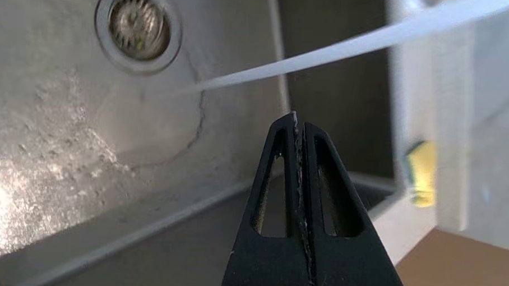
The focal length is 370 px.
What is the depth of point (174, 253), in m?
0.480
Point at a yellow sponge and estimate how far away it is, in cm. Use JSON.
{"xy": [422, 155], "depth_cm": 53.5}
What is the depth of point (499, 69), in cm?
51.5
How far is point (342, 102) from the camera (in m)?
0.576
